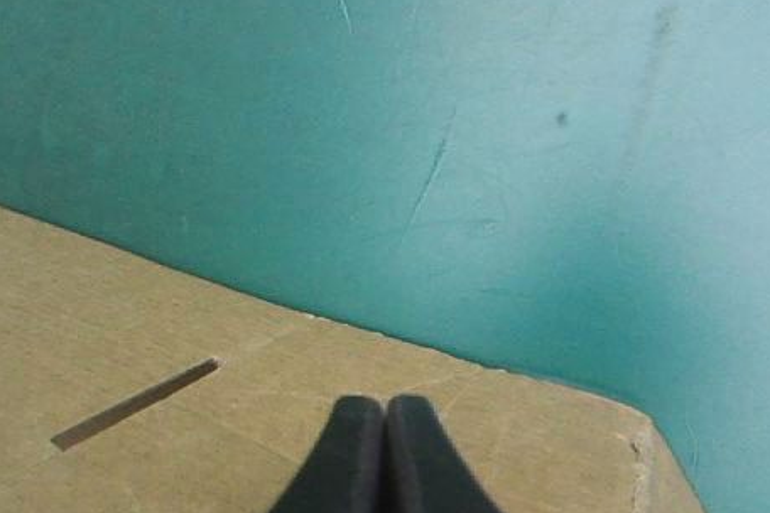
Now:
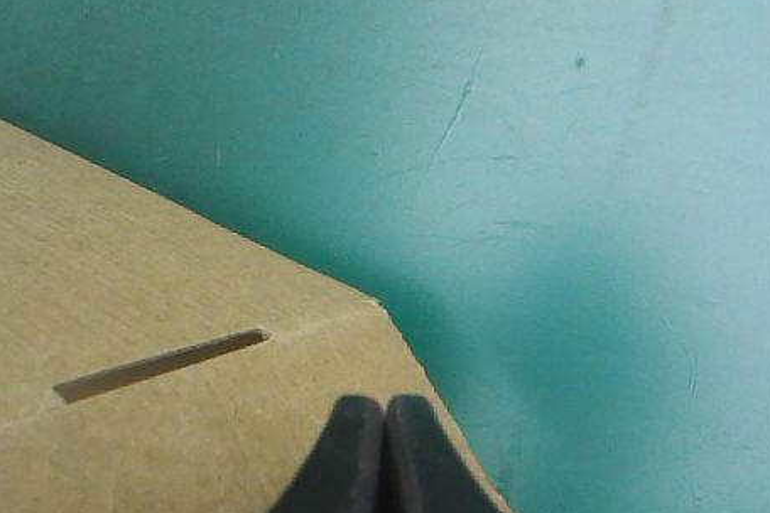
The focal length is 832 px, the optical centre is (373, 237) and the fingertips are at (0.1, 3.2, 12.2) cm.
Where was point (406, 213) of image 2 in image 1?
[382, 281]
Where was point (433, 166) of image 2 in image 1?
[408, 231]
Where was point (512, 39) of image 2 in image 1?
[487, 95]
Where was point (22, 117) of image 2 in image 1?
out of view
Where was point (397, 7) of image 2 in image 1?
[364, 61]
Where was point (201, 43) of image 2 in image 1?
[161, 103]
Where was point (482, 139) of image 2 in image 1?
[459, 202]
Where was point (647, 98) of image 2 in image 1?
[637, 156]
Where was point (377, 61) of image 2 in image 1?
[345, 120]
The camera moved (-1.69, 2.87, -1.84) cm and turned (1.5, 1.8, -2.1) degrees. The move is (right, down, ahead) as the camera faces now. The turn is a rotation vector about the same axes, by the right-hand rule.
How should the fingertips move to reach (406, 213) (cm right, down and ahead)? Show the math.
Match in image 1: (382, 281)
Lens distortion: small
With the camera's turn undone = (382, 281) rotated by (-1.5, -1.8, 2.1) degrees = (354, 303)
Parallax in y = 303 - 213 = 90 px
Pixels from centre = 303 - 237 = 66 px
Depth = (focal length * move down - pixels from centre * move ahead) / parallax = (832 * 2.87 - 66 * (-1.84)) / 90 = (2387.84 - (-121.44)) / 90 = 2509.28 / 90 = 27.9 cm
Right of the camera = (x - centre x) * depth / focal length = (406 - 373) * 27.9 / 832 = 1.1 cm
Down from the camera = (y - centre y) * depth / focal length = (213 - 237) * 27.9 / 832 = -0.8 cm
Offset = (right, down, depth) - fingertips = (1.1, -0.8, 27.9) - (0.1, 3.2, 12.2) = (1.0, -4.0, 15.7) cm
Between the fingers? no
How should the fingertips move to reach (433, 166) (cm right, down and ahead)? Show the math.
Match in image 1: (408, 231)
Lens distortion: small
With the camera's turn undone = (408, 231) rotated by (-1.5, -1.8, 2.1) degrees = (382, 254)
Parallax in y = 254 - 166 = 88 px
Pixels from centre = 254 - 237 = 17 px
Depth = (focal length * move down - pixels from centre * move ahead) / parallax = (832 * 2.87 - 17 * (-1.84)) / 88 = (2387.84 - (-31.28)) / 88 = 2419.12 / 88 = 27.5 cm
Right of the camera = (x - centre x) * depth / focal length = (433 - 373) * 27.5 / 832 = 2.0 cm
Down from the camera = (y - centre y) * depth / focal length = (166 - 237) * 27.5 / 832 = -2.3 cm
Offset = (right, down, depth) - fingertips = (2.0, -2.3, 27.5) - (0.1, 3.2, 12.2) = (1.9, -5.5, 15.3) cm
Between the fingers? no
